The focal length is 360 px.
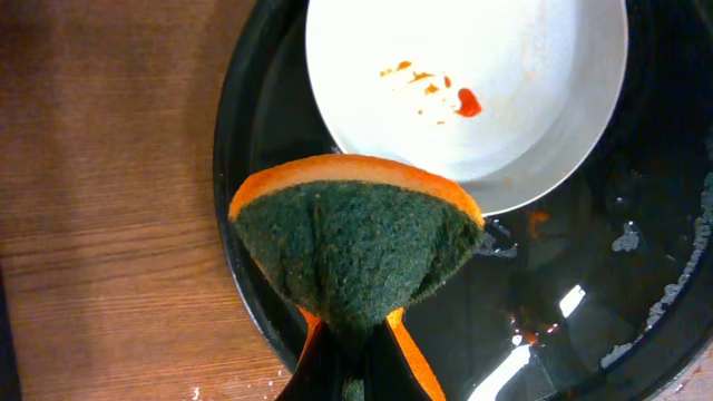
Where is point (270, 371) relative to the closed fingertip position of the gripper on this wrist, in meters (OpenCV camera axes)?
(-0.054, 0.073, 0.132)

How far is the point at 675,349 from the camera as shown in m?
0.256

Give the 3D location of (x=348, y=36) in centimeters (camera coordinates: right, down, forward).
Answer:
(-0.6, -9.3, 20.3)

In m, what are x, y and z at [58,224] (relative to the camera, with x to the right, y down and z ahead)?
(-0.167, 0.013, 0.200)

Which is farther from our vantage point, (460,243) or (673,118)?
(673,118)

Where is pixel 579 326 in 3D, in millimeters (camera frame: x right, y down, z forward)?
(157, 89, 254)

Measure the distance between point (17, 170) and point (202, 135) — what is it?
0.099 metres

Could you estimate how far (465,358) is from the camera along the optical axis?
243 millimetres

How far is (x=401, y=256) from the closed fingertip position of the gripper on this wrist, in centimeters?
3.0

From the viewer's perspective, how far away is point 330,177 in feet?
0.244

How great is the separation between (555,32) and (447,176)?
0.113 m

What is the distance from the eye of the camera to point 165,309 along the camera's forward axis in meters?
0.213

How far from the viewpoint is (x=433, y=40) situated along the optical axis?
0.213 m

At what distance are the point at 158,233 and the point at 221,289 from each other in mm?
48

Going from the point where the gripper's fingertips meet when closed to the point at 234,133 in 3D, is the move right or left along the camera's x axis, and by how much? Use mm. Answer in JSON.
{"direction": "left", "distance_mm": 64}

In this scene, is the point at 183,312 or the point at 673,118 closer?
the point at 183,312

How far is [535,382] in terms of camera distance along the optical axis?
0.254m

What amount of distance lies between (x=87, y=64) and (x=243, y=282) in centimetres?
14.5

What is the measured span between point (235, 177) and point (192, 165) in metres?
0.032

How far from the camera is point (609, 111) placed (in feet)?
0.734

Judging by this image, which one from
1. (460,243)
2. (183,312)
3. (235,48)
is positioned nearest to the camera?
(460,243)

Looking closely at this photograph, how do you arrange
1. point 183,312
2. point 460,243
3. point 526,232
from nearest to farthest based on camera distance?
1. point 460,243
2. point 183,312
3. point 526,232

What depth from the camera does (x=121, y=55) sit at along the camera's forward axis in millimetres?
195

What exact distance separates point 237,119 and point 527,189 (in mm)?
172

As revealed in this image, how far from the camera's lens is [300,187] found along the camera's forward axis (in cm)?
7.4

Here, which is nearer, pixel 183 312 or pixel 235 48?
pixel 235 48

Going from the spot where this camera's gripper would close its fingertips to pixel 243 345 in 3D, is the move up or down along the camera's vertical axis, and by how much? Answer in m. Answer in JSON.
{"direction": "down", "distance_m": 0.055}
